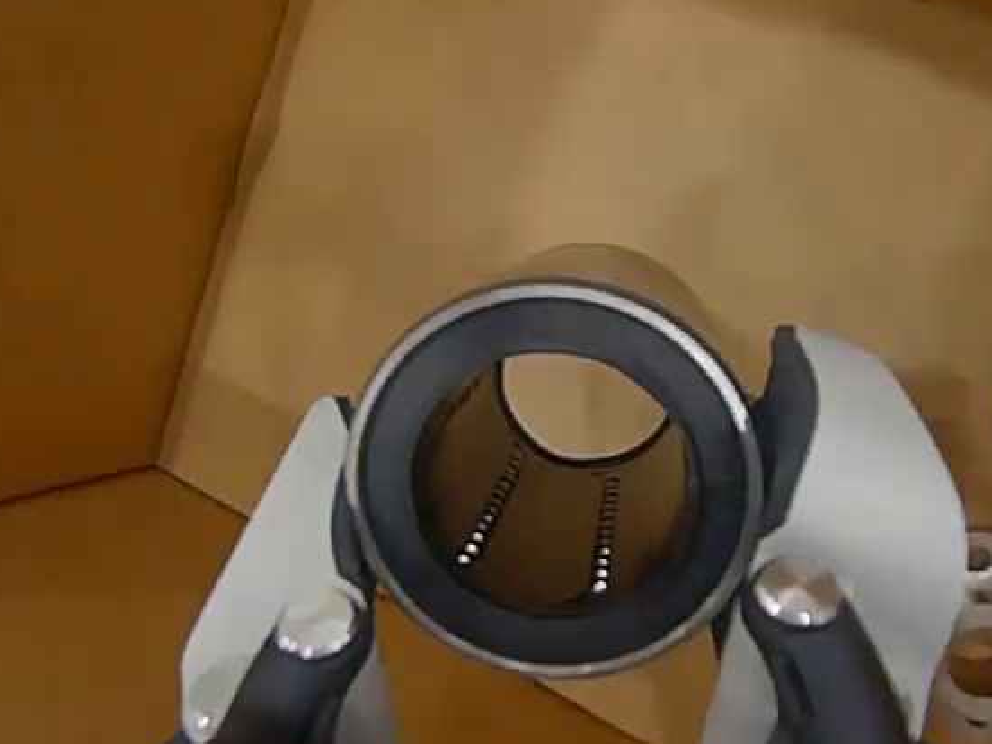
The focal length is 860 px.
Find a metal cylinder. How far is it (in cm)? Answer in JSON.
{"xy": [554, 486], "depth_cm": 14.3}
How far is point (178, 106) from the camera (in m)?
0.24
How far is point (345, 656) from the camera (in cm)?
8.8
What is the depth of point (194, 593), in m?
0.24
